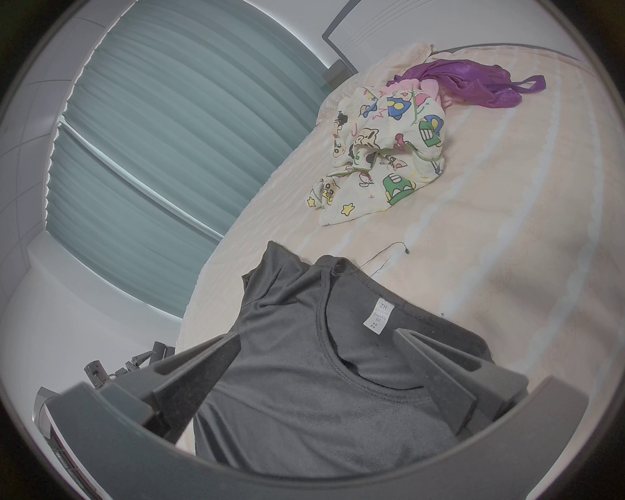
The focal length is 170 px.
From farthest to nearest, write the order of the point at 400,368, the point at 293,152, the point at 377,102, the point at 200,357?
the point at 293,152 → the point at 377,102 → the point at 400,368 → the point at 200,357

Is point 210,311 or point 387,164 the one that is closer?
point 387,164

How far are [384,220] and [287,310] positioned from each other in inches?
7.32

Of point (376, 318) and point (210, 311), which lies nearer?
point (376, 318)

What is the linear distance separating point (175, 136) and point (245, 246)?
1.286 metres

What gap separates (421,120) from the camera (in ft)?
0.466

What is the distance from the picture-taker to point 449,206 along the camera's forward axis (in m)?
0.147

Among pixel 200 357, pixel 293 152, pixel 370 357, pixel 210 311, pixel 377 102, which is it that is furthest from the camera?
pixel 293 152

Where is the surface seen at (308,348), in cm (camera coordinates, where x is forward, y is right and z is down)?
(18.1, -0.5, 11.4)

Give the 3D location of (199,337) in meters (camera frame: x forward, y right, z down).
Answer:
(0.519, -0.427, 0.329)

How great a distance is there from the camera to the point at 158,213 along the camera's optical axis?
4.024 ft

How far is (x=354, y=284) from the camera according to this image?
0.185 m

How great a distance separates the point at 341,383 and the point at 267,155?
5.111ft

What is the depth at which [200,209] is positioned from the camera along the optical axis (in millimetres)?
1356

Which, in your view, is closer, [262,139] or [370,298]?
[370,298]

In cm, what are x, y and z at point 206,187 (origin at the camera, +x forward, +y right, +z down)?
(127.3, -92.9, -55.3)

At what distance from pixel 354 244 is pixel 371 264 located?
0.146ft

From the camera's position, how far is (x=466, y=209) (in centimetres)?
13.1

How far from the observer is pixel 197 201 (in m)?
1.308

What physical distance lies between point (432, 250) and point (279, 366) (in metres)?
0.226

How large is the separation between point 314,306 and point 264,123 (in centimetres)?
150.8

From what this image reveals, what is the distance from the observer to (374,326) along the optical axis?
14.7cm

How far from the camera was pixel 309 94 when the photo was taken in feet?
3.688
